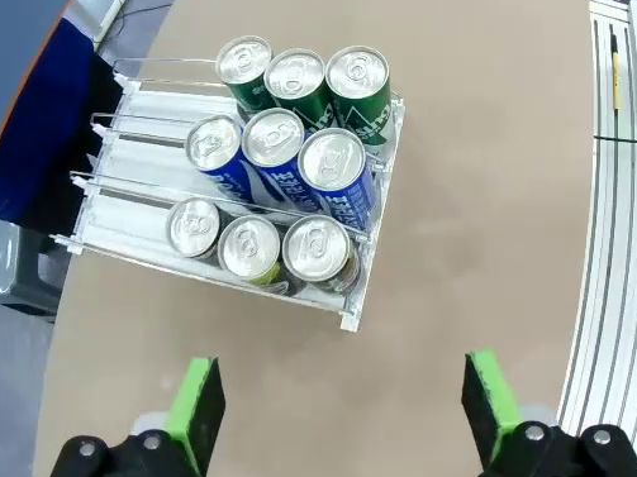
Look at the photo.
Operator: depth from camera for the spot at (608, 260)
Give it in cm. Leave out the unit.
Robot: 52.9
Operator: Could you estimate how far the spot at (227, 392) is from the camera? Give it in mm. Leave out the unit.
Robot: 460
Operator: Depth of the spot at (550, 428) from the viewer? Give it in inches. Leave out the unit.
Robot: 3.8
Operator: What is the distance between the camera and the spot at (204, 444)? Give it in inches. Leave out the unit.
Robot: 4.6
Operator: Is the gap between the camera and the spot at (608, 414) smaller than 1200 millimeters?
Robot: yes
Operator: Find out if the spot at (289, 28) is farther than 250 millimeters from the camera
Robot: yes
